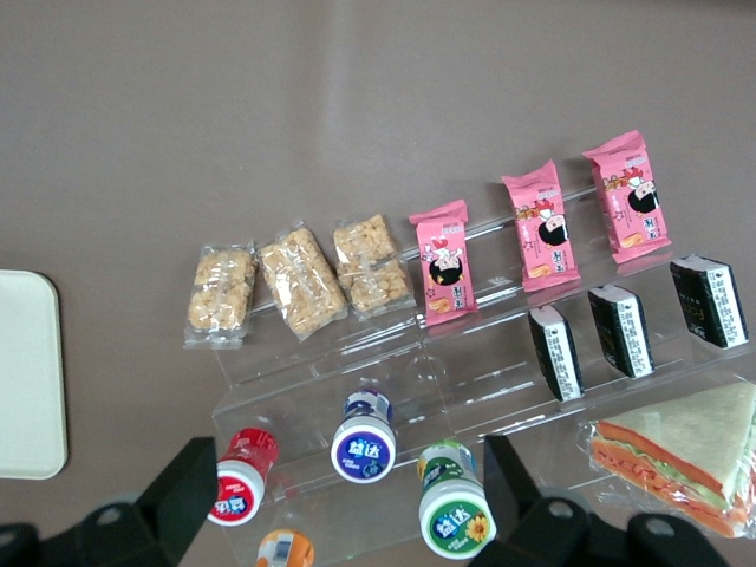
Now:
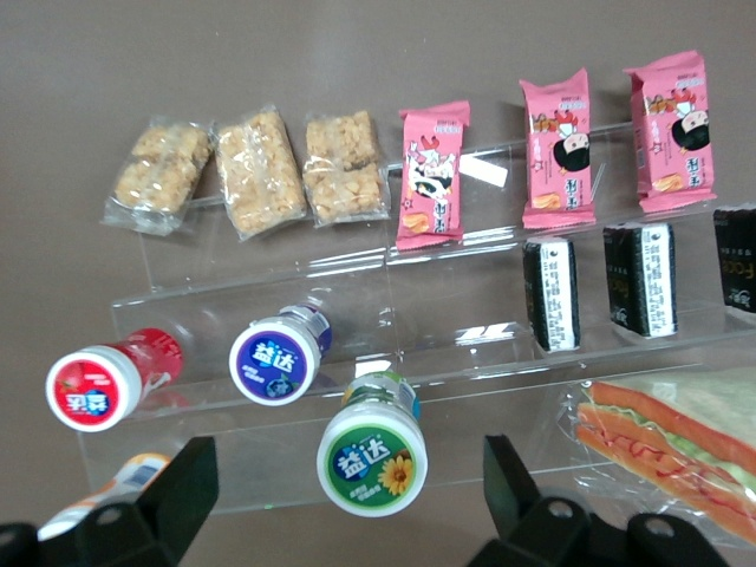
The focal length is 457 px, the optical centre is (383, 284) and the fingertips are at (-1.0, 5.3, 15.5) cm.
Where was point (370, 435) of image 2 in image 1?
[455, 507]
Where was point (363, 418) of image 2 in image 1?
[448, 496]
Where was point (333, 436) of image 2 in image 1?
[430, 511]
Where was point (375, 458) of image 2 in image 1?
[461, 521]
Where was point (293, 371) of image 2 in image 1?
[380, 456]
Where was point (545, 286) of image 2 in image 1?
[552, 356]
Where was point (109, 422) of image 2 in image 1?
[248, 516]
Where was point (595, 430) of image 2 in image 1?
[606, 457]
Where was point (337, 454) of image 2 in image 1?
[434, 522]
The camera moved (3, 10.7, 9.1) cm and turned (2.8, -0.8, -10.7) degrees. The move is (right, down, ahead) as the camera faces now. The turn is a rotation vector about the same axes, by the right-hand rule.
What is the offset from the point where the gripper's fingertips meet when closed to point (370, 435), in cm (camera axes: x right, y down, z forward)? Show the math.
Same point in image 1: (455, 507)
Lens distortion: small
Without the rotation = (455, 507) rotated by (-2.8, 0.8, 10.7) degrees = (417, 546)
Disparity in y = 546 - 435 = 111 px
Pixels from centre = 546 - 284 = 262 px
Depth = (focal length * move down - pixels from centre * move ahead) / disparity = (457 * 10.7 - 262 * 9.1) / 111 = (4889.9 - 2384.2) / 111 = 2505.7 / 111 = 22.6 cm
Right of the camera = (x - centre x) * depth / focal length = (370 - 383) * 22.6 / 457 = -0.6 cm
Down from the camera = (y - centre y) * depth / focal length = (435 - 284) * 22.6 / 457 = 7.5 cm
Offset = (right, down, depth) - fingertips = (-0.6, 7.5, 22.6) - (-1.0, 5.3, 15.5) = (0.4, 2.2, 7.1) cm
Between the fingers? no
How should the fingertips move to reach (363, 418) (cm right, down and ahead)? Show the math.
Same point in image 1: (448, 496)
Lens distortion: small
Without the rotation = (448, 496) rotated by (-2.8, 0.8, 10.7) degrees = (412, 533)
Disparity in y = 533 - 418 = 115 px
Pixels from centre = 533 - 284 = 249 px
Depth = (focal length * move down - pixels from centre * move ahead) / disparity = (457 * 10.7 - 249 * 9.1) / 115 = (4889.9 - 2265.9) / 115 = 2624 / 115 = 22.8 cm
Right of the camera = (x - centre x) * depth / focal length = (363 - 383) * 22.8 / 457 = -1.0 cm
Down from the camera = (y - centre y) * depth / focal length = (418 - 284) * 22.8 / 457 = 6.7 cm
Offset = (right, down, depth) - fingertips = (-1.0, 6.7, 22.8) - (-1.0, 5.3, 15.5) = (0.0, 1.4, 7.3) cm
Between the fingers? no
